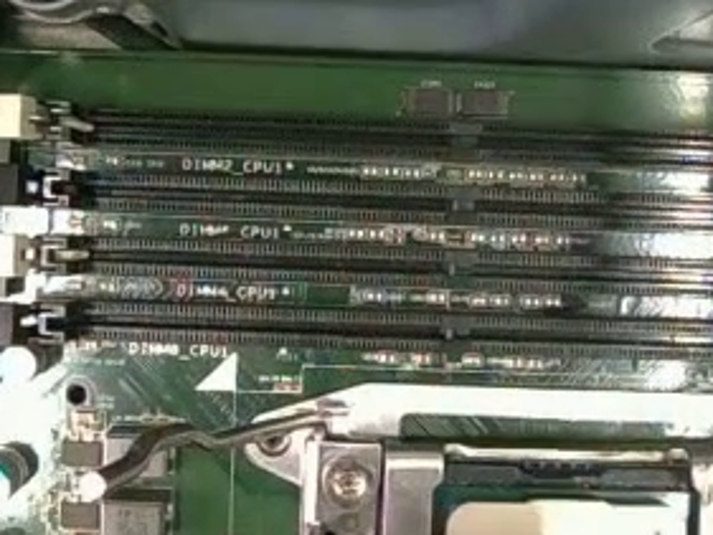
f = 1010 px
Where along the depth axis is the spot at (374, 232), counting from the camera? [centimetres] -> 16.6
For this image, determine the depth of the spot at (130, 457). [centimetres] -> 16.0
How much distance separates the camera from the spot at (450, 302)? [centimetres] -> 16.7
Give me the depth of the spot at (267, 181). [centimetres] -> 16.4
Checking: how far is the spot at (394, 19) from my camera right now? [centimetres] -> 15.6
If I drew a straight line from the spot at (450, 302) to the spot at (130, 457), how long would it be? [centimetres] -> 5.8
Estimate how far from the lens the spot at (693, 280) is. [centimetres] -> 16.9
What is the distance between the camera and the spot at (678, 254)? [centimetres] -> 16.9
